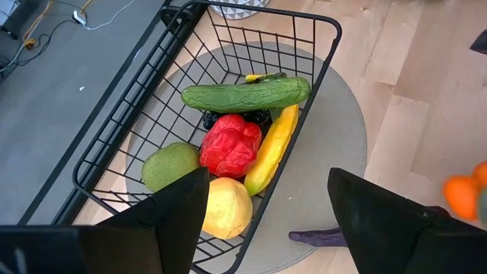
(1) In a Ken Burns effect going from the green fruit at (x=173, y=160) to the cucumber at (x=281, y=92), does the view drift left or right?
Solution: right
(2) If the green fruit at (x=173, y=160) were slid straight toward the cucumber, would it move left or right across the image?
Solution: right
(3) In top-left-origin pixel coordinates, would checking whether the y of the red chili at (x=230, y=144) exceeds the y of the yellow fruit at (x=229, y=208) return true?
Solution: no
